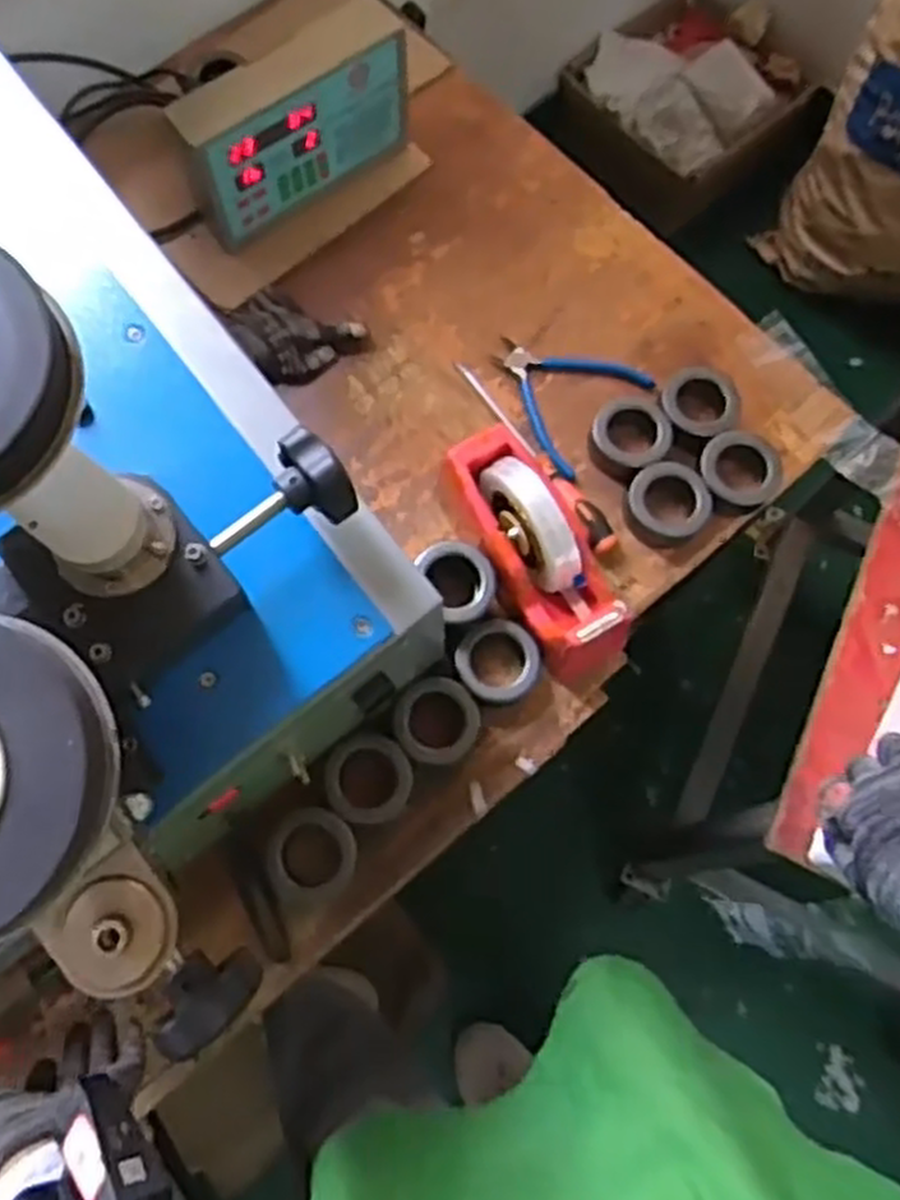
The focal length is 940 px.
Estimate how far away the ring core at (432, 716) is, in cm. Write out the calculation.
Endpoints: (437, 676), (437, 767)
Actual span ≈ 7.6 cm
Span in pixels = 767 − 676 = 91 px
Depth = focal length × actual span / span in pixels = 940 × 7.6 / 91 = 78.5 cm
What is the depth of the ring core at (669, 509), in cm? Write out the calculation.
Endpoints: (624, 502), (713, 502)
Actual span ≈ 7.8 cm
Span in pixels = 713 − 624 = 89 px
Depth = focal length × actual span / span in pixels = 940 × 7.8 / 89 = 82.4 cm
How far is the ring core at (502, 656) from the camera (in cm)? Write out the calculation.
Endpoints: (452, 661), (541, 661)
Actual span ≈ 7.5 cm
Span in pixels = 541 − 452 = 89 px
Depth = focal length × actual span / span in pixels = 940 × 7.5 / 89 = 79.2 cm
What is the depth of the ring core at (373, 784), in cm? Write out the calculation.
Endpoints: (367, 731), (367, 826)
Actual span ≈ 7.7 cm
Span in pixels = 826 − 731 = 95 px
Depth = focal length × actual span / span in pixels = 940 × 7.7 / 95 = 76.2 cm
